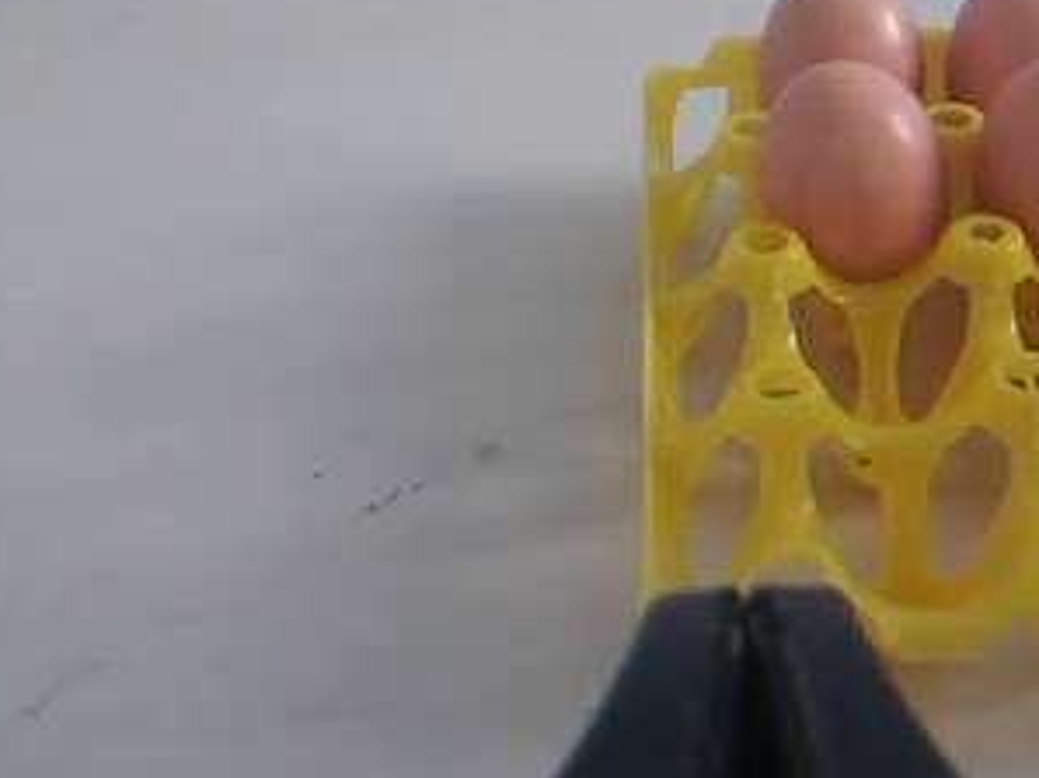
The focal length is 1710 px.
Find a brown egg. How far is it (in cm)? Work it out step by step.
Position in the image: (852, 148)
Edge pixels: (782, 94), (932, 244)
Size in pixels = √((932 - 782)² + (244 - 94)²) = 212 px
True size ≈ 4.6 cm
Distance from the camera = focal length × true size / size in pixels = 1710 × 4.6 / 212 = 37.1 cm
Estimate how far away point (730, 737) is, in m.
0.095
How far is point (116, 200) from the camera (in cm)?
46.2
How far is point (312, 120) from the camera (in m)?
0.498
